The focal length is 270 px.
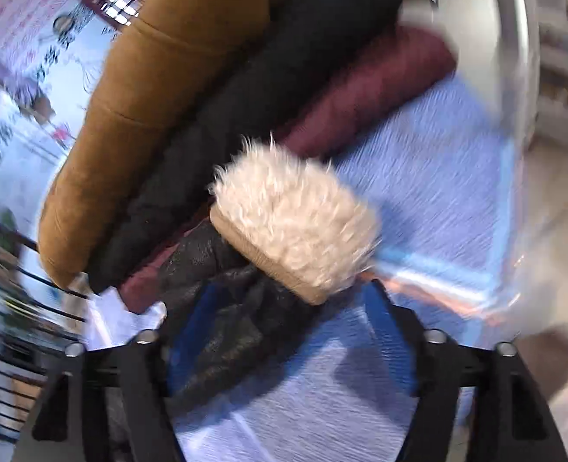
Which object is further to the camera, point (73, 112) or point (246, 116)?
point (73, 112)

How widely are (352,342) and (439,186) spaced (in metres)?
0.116

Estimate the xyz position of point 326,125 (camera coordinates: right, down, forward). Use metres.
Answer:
(0.033, -0.080, 0.192)

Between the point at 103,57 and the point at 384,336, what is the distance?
3020mm

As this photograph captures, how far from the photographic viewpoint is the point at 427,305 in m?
0.134

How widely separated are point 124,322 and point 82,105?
2592 mm

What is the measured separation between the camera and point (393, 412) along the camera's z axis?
0.387 feet

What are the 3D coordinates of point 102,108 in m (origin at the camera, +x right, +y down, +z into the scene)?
(-0.153, -0.099, 0.168)

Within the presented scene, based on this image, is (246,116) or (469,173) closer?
(469,173)

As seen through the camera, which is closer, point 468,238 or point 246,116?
point 468,238

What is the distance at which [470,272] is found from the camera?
12.5 cm

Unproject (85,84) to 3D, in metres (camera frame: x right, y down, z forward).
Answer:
(-1.937, -1.363, 1.754)

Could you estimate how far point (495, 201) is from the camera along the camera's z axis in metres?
0.127

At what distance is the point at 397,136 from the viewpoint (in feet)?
0.607

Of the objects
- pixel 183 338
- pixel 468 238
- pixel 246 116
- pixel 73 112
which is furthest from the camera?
pixel 73 112

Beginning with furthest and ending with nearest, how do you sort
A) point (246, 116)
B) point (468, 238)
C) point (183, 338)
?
1. point (246, 116)
2. point (468, 238)
3. point (183, 338)

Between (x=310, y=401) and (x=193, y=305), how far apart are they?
11.6 centimetres

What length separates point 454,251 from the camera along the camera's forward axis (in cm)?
13.5

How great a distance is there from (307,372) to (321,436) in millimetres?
48

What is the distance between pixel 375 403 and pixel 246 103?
0.228 meters

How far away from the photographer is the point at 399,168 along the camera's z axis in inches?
6.91

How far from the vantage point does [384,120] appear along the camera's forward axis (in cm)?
19.6

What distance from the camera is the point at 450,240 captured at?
0.139 meters
